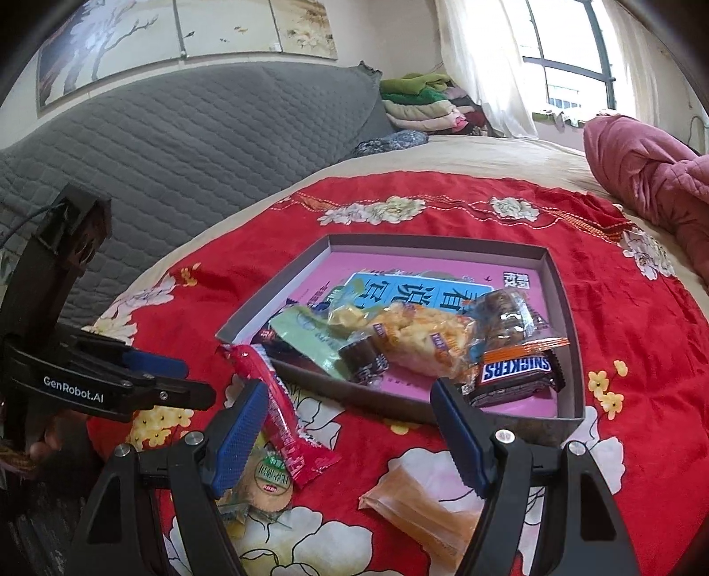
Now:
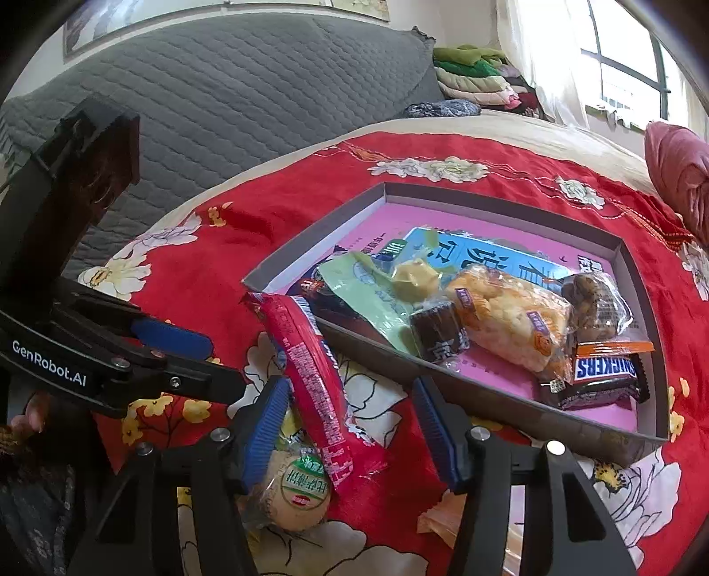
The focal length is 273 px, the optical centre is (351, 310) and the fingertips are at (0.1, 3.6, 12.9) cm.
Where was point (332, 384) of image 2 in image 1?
[284, 404]
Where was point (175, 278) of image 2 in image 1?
[160, 335]
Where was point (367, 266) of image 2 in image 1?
[307, 316]
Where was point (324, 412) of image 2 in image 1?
[278, 423]
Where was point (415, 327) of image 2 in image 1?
[343, 358]
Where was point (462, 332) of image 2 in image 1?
[379, 357]
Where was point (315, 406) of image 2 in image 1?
[272, 419]
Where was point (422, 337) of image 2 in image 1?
[348, 365]
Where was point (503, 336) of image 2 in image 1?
[414, 356]
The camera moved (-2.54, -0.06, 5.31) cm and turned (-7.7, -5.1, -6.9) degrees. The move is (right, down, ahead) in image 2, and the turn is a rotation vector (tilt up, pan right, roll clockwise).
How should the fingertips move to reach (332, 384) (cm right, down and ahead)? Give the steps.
Match in image 1: (284, 404)
Lens distortion: too large to triangulate
Depth ≈ 11.8 cm
Right of the camera = (x − centre x) × depth ÷ focal length = (332 − 351) × 11.8 ÷ 273 = -0.8 cm
Down from the camera = (y − centre y) × depth ÷ focal length = (384 − 310) × 11.8 ÷ 273 = 3.2 cm
Offset = (right, down, depth) − fingertips = (-0.8, 3.2, 11.8) − (0.1, 3.6, 12.9) = (-0.9, -0.4, -1.1) cm
Between the fingers? yes
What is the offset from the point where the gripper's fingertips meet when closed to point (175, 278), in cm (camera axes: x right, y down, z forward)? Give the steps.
Match in image 1: (160, 335)
Lens distortion: too large to triangulate
Depth ≈ 26.2 cm
Right of the camera ≈ -20.0 cm
Down from the camera ≈ -3.6 cm
Offset = (right, down, depth) − fingertips = (-20.0, -3.6, 26.2) − (0.1, 3.6, 12.9) = (-20.1, -7.2, 13.3) cm
Between the fingers? no
